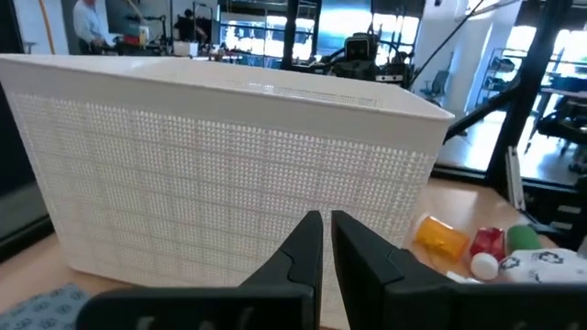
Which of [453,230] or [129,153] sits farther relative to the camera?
[453,230]

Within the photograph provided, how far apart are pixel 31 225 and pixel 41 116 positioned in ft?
0.670

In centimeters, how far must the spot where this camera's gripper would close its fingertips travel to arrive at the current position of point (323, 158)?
10.9

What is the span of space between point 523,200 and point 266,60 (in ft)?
14.275

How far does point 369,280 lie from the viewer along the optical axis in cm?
6.7

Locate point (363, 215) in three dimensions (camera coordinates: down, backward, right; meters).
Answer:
(0.037, -0.231, 0.053)

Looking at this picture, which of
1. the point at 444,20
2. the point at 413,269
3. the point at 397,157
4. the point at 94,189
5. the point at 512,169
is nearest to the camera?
the point at 413,269

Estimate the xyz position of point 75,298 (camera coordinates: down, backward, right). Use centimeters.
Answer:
(9.7, -21.8, -16.4)

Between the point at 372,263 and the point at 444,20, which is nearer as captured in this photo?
the point at 372,263

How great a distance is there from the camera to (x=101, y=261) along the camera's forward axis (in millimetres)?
299

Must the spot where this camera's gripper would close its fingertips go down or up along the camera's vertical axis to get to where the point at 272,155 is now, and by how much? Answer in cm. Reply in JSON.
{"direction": "up", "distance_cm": 2.8}

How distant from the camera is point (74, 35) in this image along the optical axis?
3598 millimetres

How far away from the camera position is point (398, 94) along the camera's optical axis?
15.04 inches

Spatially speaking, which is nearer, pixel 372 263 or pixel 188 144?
pixel 372 263

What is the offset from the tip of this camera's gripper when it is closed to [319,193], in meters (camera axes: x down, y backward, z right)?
(0.001, -0.118, 0.008)

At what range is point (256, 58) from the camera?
177.50 inches

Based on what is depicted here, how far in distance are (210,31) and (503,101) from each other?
15.094 feet

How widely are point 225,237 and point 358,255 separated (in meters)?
0.206

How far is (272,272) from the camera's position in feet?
0.207

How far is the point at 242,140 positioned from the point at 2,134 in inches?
94.84

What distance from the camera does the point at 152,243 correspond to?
0.275m

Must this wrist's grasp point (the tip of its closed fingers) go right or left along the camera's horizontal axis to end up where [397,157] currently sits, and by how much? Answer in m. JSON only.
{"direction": "right", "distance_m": 0.061}

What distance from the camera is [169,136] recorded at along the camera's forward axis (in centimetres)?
22.5

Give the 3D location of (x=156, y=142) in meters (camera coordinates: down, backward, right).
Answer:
(-0.020, -0.229, -0.108)

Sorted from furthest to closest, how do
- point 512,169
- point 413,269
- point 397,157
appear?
point 512,169
point 397,157
point 413,269

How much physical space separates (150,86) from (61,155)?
11.3cm

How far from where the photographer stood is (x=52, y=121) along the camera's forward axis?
0.236 m
